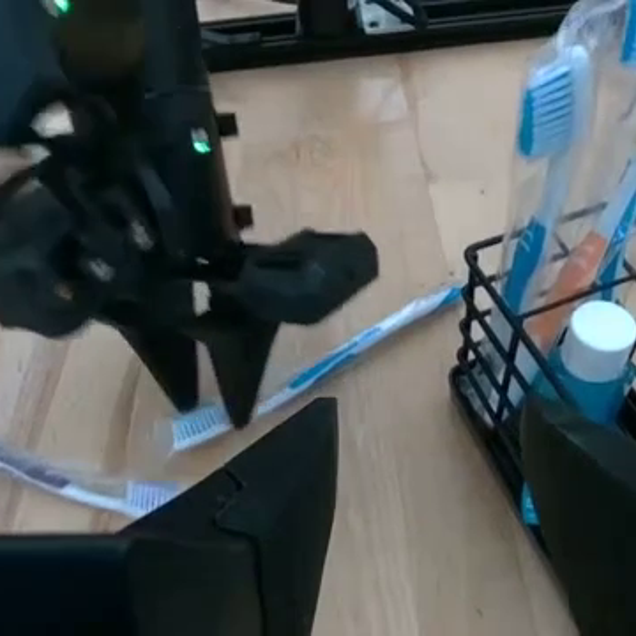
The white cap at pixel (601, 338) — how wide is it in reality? 2.1 centimetres
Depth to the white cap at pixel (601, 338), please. 19.5 centimetres
